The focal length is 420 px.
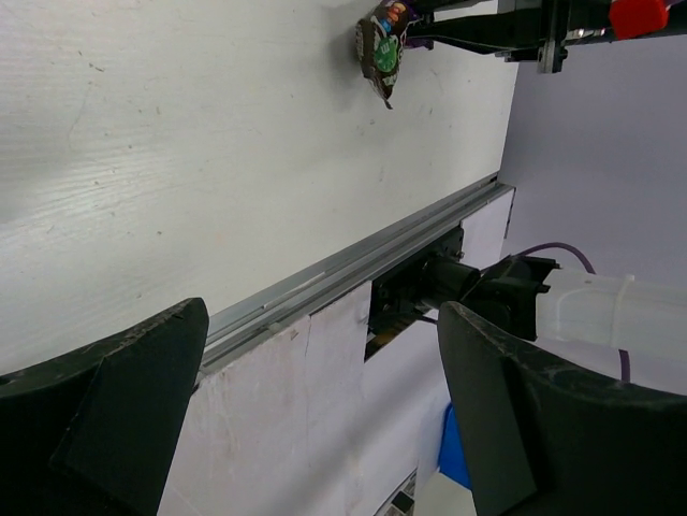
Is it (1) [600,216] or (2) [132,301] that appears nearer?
(2) [132,301]

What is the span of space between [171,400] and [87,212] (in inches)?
5.07

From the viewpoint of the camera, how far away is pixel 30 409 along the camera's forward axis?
0.066 meters

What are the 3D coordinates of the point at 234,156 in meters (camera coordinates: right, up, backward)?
(-0.062, 0.065, -0.260)

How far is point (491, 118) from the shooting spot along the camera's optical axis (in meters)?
0.546

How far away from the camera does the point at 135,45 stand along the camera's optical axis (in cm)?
19.7

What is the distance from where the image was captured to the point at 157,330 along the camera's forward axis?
0.112 metres

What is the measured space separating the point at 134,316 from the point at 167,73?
0.134 metres

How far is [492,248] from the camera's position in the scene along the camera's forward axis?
709 mm

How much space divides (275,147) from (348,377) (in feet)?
0.921

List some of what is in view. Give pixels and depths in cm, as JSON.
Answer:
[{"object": "packet", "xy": [380, 48], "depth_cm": 28.0}]

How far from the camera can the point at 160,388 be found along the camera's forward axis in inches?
4.47

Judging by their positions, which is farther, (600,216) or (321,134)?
(600,216)

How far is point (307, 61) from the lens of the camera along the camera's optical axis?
0.281 meters

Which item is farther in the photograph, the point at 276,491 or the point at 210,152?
the point at 276,491

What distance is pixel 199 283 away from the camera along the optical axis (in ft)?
0.885

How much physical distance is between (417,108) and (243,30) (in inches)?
8.30

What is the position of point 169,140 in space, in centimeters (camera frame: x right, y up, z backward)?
(-8.9, 6.5, -22.5)
